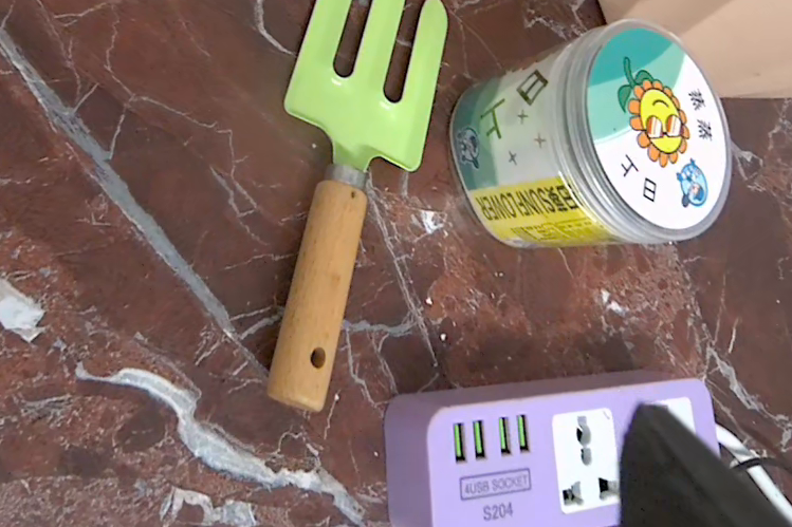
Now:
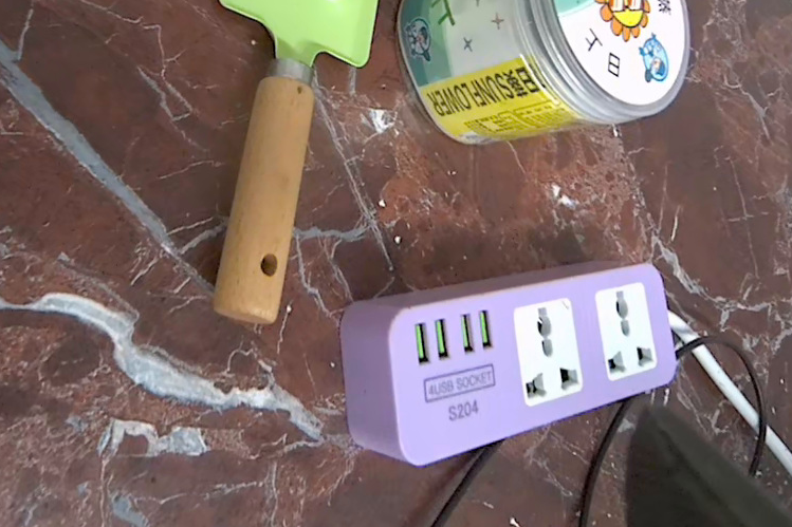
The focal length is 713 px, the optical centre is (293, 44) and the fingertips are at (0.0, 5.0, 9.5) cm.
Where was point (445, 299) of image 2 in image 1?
[485, 400]
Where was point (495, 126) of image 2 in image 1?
[540, 234]
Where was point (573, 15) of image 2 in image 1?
[609, 141]
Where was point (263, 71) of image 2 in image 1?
[321, 174]
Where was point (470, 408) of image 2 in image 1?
[504, 509]
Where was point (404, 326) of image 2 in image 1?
[443, 425]
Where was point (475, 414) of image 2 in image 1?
[509, 516]
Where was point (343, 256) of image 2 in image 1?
[389, 350]
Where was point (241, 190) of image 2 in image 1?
[296, 285]
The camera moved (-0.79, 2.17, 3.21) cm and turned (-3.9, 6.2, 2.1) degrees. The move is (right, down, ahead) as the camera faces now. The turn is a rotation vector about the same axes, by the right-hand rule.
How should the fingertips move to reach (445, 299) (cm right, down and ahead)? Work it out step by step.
In image 1: (485, 400)
Lens distortion: small
Corrected for the turn = (485, 400) rotated by (3.9, -6.2, -2.1) degrees = (411, 328)
Disparity in x = 411 - 445 = -34 px
Pixels from centre = 411 - 293 = 118 px
Depth = (focal length * move right - pixels from centre * move ahead) / disparity = (713 * (-0.79) - 118 * 3.21) / (-34) = (-563.27 - 378.78) / (-34) = -942.05 / (-34) = 27.7 cm
Right of the camera: about 5.9 cm
Down from the camera: about 9.3 cm
Offset = (right, down, depth) - fingertips = (5.9, 9.3, 27.7) - (0.0, 5.0, 9.5) = (5.9, 4.3, 18.2) cm
Between the fingers? no
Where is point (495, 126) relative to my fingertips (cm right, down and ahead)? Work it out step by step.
In image 1: (540, 234)
Lens distortion: small, but non-square pixels can throw off triangulation
Estimated depth: about 29.8 cm
Right of the camera: about 8.4 cm
Down from the camera: about 3.2 cm
Offset = (right, down, depth) - fingertips = (8.4, 3.2, 29.8) - (0.0, 5.0, 9.5) = (8.4, -1.8, 20.3) cm
Between the fingers? no
